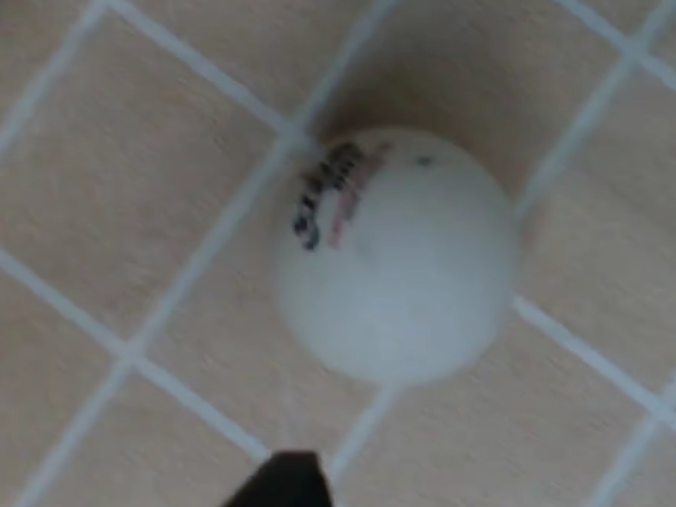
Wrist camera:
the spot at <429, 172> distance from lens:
201 millimeters
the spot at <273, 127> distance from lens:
240 millimeters
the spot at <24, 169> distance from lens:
249 millimeters
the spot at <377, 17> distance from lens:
236 millimeters
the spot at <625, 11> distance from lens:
228 millimeters
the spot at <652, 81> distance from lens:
228 millimeters
